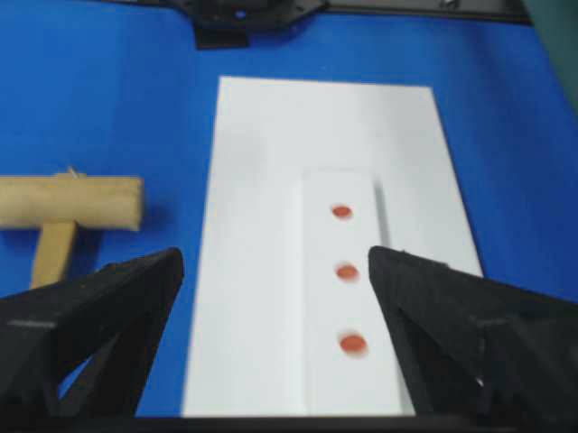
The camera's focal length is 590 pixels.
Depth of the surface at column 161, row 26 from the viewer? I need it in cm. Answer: 67.2 cm
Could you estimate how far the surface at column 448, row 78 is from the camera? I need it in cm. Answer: 64.1 cm
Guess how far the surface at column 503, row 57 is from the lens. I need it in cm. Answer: 67.4 cm
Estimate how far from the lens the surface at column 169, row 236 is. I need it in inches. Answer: 18.8 in
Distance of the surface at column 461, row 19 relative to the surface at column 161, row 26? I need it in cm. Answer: 36.4 cm
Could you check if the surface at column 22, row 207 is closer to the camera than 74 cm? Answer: yes
